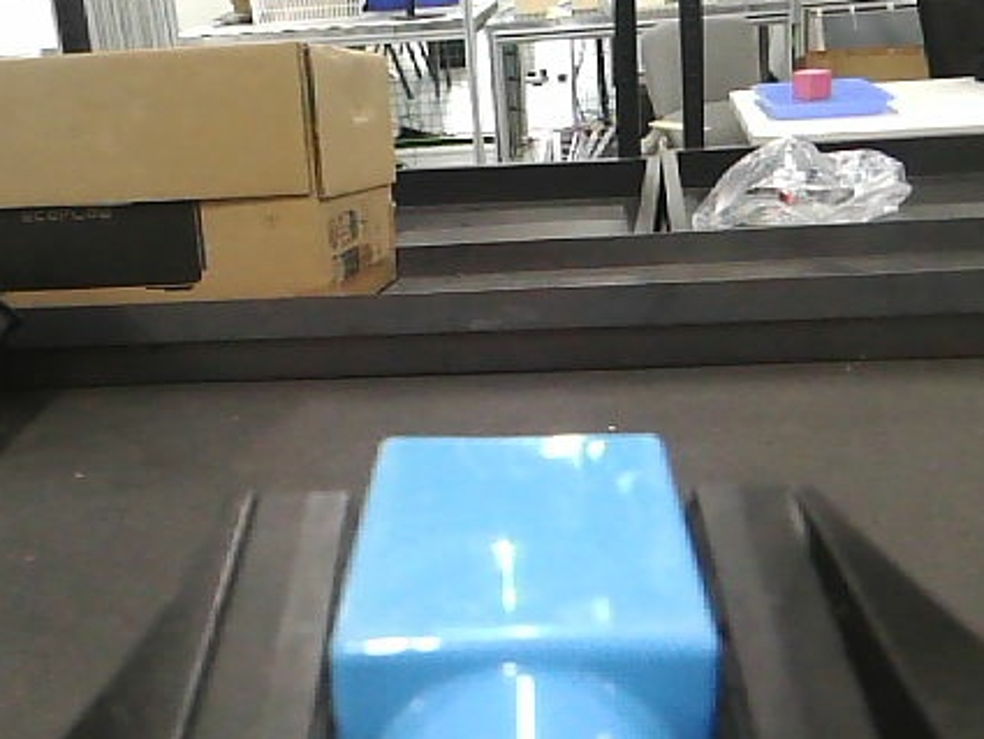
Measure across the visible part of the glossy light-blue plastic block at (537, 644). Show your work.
Physical span ~ 2.8 cm
Edge pixels: (332, 644), (721, 644)
Apparent span = 721 - 332 = 389 px
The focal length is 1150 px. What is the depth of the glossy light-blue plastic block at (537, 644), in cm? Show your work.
Distance = focal length * physical span / apparent span = 1150 * 2.8 / 389 = 8.3 cm
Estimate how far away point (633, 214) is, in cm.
166.1
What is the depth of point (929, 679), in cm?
8.0
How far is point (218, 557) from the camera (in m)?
0.10
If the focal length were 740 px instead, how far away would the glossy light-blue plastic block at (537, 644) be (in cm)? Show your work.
Distance = focal length * physical span / apparent span = 740 * 2.8 / 389 = 5.3 cm
